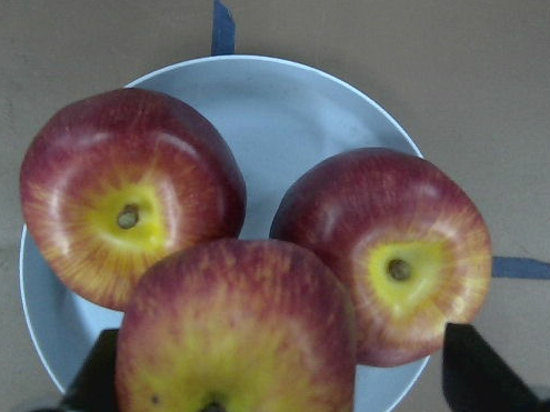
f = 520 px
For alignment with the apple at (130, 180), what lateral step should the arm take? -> Looks like 47 millimetres to the left.
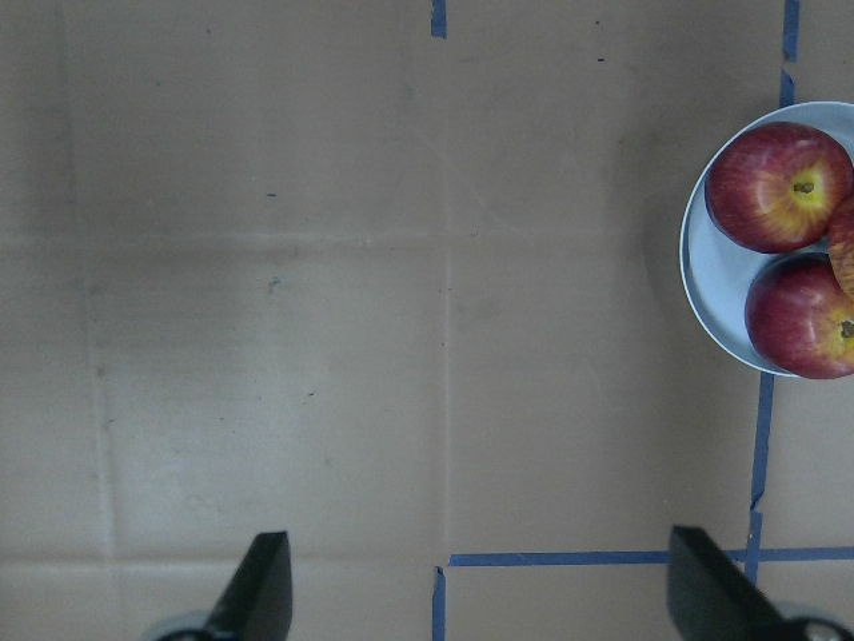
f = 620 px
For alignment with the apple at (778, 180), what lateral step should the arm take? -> Looks like 186 millimetres to the right.
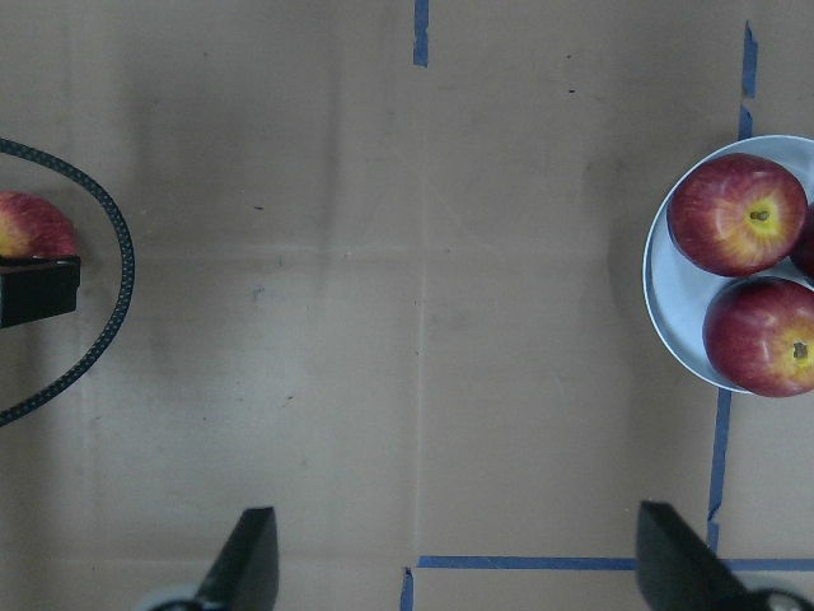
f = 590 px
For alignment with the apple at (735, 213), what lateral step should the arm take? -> Looks like 185 millimetres to the right.
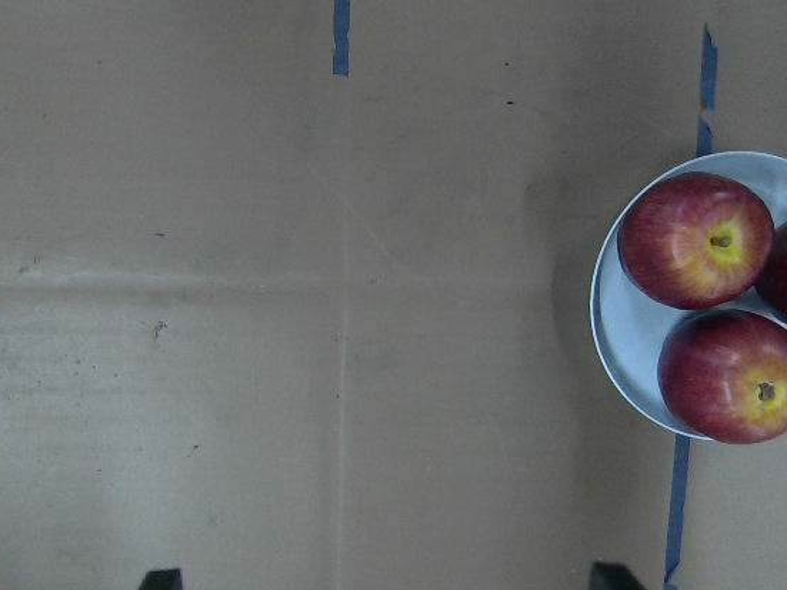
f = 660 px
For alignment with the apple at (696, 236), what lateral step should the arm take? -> Looks like 185 millimetres to the right.
